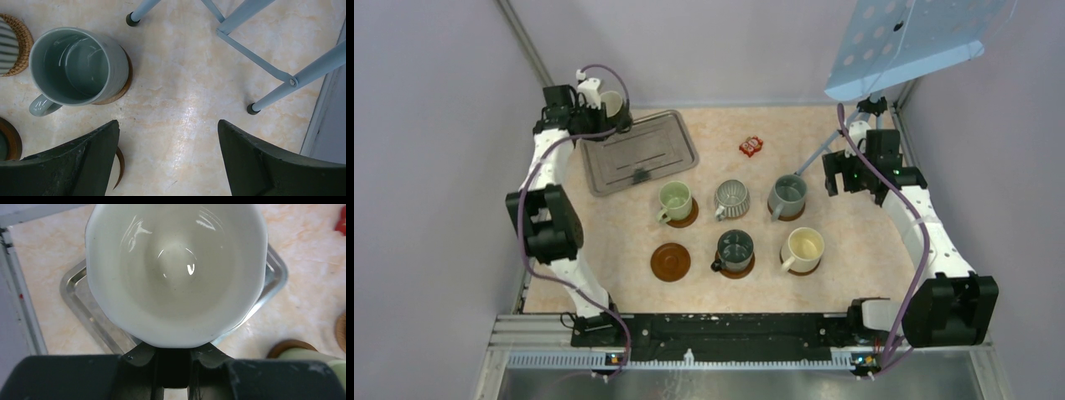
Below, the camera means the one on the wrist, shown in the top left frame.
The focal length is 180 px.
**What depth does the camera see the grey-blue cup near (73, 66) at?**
27.2 centimetres

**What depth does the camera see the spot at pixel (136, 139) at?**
31.1 centimetres

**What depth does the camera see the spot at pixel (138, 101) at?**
30.4 centimetres

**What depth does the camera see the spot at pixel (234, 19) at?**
21.7 centimetres

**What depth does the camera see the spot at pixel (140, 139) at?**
31.1 centimetres

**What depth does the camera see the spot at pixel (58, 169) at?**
6.8 centimetres

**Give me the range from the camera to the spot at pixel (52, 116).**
29.7 centimetres

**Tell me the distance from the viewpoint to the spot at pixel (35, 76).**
19.9 centimetres

